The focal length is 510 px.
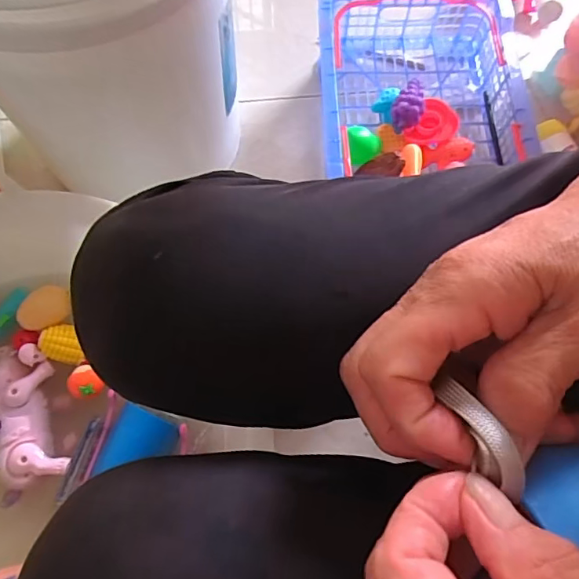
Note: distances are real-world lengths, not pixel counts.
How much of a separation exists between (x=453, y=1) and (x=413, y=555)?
0.720m

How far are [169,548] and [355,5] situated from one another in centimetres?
68.7

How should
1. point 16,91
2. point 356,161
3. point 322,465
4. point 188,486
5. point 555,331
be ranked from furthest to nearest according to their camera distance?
point 356,161, point 16,91, point 322,465, point 188,486, point 555,331

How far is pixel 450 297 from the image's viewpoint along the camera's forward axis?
164mm

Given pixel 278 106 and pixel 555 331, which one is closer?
pixel 555 331

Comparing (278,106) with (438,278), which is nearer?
(438,278)

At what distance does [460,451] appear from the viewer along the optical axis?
0.538 feet

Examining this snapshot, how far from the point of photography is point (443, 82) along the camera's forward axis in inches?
27.61

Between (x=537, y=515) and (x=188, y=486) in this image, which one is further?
(x=188, y=486)

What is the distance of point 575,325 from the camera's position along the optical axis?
6.18 inches

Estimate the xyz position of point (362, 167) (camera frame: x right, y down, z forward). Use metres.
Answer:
(0.089, -0.150, 0.630)

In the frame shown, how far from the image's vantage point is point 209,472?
0.204 meters

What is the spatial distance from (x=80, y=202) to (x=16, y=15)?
0.181m

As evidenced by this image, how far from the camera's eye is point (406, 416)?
0.166 m

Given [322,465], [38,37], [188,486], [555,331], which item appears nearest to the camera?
[555,331]

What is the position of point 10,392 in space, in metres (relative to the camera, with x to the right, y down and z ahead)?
(-0.287, 0.106, 0.525)

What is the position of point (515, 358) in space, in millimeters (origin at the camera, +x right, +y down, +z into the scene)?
(72, 22, 162)

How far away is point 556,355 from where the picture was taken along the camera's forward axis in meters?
0.157

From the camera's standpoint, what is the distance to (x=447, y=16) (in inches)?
27.18

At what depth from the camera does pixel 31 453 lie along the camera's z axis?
1.648ft

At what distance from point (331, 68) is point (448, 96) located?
0.621ft

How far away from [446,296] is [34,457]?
48.0 centimetres
